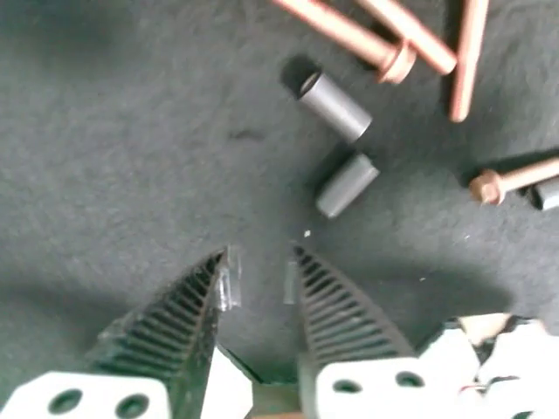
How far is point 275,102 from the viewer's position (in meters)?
0.199

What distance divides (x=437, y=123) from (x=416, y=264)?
0.091 metres

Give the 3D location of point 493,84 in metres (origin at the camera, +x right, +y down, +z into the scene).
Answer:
(0.111, -0.059, 0.198)

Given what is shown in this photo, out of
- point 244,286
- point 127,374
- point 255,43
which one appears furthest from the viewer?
point 244,286

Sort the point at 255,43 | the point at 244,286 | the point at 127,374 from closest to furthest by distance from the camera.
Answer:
1. the point at 127,374
2. the point at 255,43
3. the point at 244,286

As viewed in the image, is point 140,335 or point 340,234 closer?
point 140,335

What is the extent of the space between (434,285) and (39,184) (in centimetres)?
24.8

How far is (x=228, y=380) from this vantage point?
0.307 meters

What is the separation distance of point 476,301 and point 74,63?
0.279m

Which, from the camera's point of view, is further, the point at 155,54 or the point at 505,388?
the point at 505,388

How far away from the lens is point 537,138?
21.1 centimetres

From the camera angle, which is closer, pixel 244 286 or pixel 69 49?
pixel 69 49

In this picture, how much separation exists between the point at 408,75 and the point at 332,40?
0.042m

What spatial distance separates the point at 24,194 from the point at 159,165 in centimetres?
8.1

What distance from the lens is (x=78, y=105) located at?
0.659 feet

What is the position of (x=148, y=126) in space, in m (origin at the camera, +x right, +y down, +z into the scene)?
(-0.063, -0.040, 0.207)

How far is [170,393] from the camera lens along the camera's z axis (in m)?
0.076

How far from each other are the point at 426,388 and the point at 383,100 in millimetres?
158

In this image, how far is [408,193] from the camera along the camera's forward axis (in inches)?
8.95

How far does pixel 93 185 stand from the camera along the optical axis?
8.81 inches

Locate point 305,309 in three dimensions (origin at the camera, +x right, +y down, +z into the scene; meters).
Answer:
(0.009, 0.027, 0.100)

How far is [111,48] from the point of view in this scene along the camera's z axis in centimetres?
18.8

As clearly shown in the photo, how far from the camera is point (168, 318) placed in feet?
0.318
